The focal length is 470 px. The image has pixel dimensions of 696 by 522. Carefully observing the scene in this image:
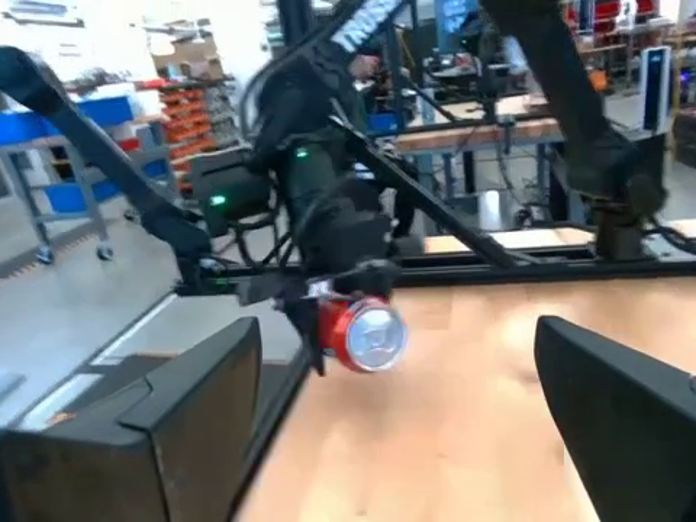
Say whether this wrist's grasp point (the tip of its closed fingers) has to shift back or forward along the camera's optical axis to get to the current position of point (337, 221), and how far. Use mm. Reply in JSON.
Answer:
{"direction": "forward", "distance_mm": 287}

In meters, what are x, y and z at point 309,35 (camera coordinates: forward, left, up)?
(0.404, 0.033, 0.195)

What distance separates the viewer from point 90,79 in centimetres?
424.6

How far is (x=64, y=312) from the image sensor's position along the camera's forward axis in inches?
111.12

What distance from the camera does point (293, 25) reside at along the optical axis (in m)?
0.539

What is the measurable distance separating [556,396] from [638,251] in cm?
56.1

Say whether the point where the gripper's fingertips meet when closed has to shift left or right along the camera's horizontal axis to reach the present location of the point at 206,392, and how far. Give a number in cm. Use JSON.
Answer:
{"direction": "left", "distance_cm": 3.4}

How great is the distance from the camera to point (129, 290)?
9.828 ft

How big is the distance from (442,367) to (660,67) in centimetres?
376.6

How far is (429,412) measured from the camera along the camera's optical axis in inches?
15.97

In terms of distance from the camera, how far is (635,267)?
1.816 ft

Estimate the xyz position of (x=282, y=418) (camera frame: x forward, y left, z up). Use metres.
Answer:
(0.433, 0.061, -0.145)

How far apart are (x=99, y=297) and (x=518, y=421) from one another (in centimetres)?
308.8

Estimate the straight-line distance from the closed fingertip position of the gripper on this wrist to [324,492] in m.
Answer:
0.282

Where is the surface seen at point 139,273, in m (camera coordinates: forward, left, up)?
(3.256, 1.440, -0.085)

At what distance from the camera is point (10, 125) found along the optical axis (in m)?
3.379

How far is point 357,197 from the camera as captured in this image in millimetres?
419

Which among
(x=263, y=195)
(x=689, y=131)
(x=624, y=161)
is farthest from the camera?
(x=689, y=131)

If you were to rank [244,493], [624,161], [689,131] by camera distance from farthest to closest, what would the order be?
[689,131] → [624,161] → [244,493]

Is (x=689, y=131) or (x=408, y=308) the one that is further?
(x=689, y=131)

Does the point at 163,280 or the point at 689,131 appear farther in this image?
the point at 689,131

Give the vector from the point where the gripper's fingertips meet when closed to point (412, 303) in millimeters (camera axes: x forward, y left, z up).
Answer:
(482, -70, -35)

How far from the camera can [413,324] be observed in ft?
1.794

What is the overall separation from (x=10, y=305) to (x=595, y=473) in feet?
12.433

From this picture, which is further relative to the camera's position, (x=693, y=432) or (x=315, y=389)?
(x=315, y=389)

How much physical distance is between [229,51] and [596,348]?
501.9 cm

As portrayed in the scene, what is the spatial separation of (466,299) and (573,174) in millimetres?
196
